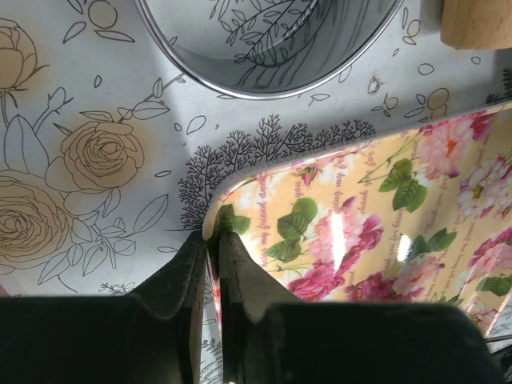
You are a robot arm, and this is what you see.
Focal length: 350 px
Operator: Is the floral tray seen at <408, 218> positioned less than 9 in from the arm's fingertips?
Robot: yes
Operator: How far ahead of the fingertips is the wooden handle seen at <486, 24>, measured along the gripper's pointing direction?
Robot: 1.2 in
Operator: teleop check: sideways distance from claw to the wooden handle seen at <486, 24>?
Robot: 3.4 in right
